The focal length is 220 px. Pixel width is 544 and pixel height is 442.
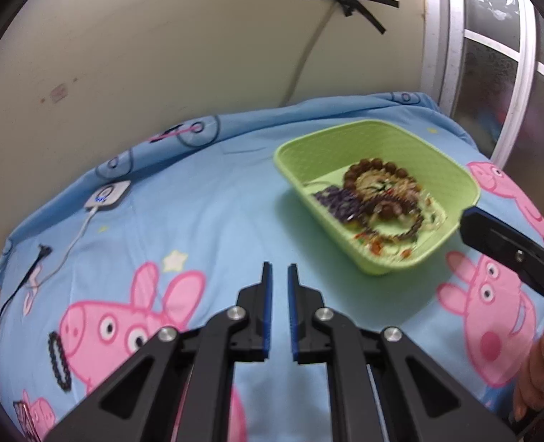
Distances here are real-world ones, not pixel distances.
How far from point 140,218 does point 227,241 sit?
0.14 m

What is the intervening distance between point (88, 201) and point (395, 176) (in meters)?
0.47

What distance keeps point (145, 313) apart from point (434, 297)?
25.8cm

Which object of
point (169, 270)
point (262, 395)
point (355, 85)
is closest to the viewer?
point (262, 395)

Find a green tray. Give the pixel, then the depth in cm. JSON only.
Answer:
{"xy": [347, 136], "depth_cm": 24.7}

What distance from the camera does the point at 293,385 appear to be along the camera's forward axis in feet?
0.41

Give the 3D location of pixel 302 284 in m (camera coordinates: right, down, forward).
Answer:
(0.025, 0.052, 0.175)

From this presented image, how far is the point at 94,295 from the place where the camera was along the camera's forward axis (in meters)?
0.18

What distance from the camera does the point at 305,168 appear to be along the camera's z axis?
0.792 ft

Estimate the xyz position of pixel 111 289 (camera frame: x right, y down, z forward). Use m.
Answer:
(-0.176, 0.074, 0.187)

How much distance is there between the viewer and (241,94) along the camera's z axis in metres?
0.32

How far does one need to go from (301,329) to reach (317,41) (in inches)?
16.22

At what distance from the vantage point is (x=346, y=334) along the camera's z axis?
6.6cm

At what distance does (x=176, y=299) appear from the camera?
0.579 ft

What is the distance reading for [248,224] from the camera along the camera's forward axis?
0.732ft

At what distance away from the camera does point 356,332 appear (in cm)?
6.6

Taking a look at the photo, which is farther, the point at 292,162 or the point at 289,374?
the point at 292,162

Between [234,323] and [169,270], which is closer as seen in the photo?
[234,323]
